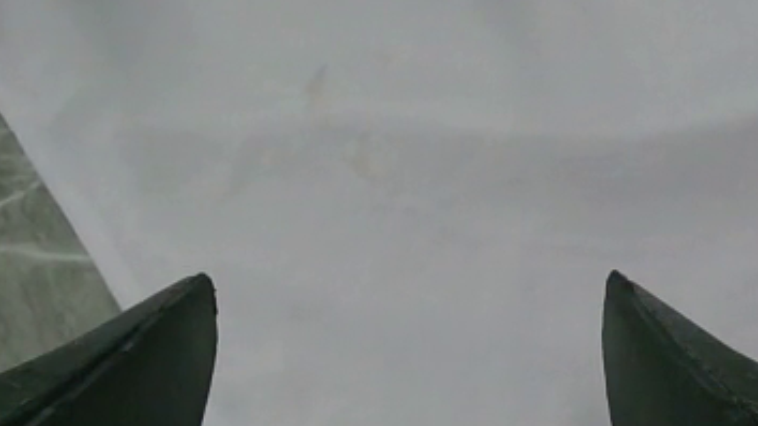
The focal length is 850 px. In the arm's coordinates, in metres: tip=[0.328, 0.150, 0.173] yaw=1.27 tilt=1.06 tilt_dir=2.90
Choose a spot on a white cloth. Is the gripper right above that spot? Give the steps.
White cloth: at (371, 18)
Going straight down, the gripper lands at: (478, 325)
Offset right in the picture ~ -0.040 m
Offset up in the picture ~ 0.118 m
Picture right, in the arm's axes = (cos(yaw), sin(yaw)) = (cos(1.27), sin(1.27)) = (0.296, 0.955)
Picture up, in the arm's axes = (-sin(yaw), cos(yaw)) = (-0.955, 0.296)
Move = offset right * picture right + offset up * picture up = -0.040 * (0.296, 0.955) + 0.118 * (-0.955, 0.296) = (-0.125, -0.003) m
Goal = tip + move = (0.328, 0.150) + (-0.125, -0.003) = (0.203, 0.147) m
Distance to move = sqrt((-0.125)**2 + (-0.003)**2) = 0.125 m
Lined up (within 0.02 m)? 0.125 >= 0.02, so no
